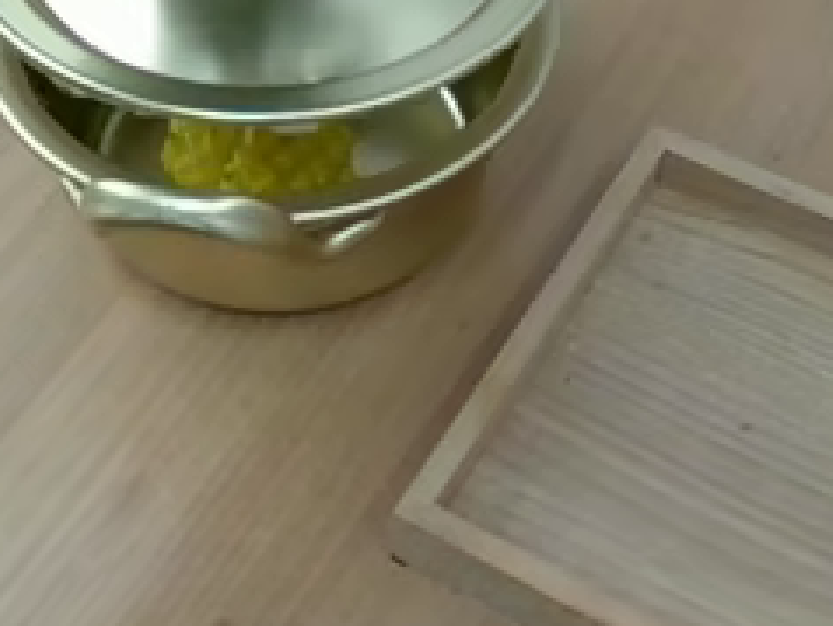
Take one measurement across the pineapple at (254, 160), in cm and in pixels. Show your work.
Actual size ~ 5.3 cm
Opposite edges: (162, 159), (354, 163)
Size in pixels = sqrt((354 - 162)**2 + (163 - 159)**2) = 192 px
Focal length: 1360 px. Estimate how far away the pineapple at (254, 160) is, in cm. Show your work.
Distance from the camera = focal length * actual size / size in pixels = 1360 * 5.3 / 192 = 37.5 cm
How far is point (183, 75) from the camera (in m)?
0.326
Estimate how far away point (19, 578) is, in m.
0.366
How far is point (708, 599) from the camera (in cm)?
35.3
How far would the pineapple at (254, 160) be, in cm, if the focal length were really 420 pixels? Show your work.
Distance from the camera = focal length * actual size / size in pixels = 420 * 5.3 / 192 = 11.6 cm
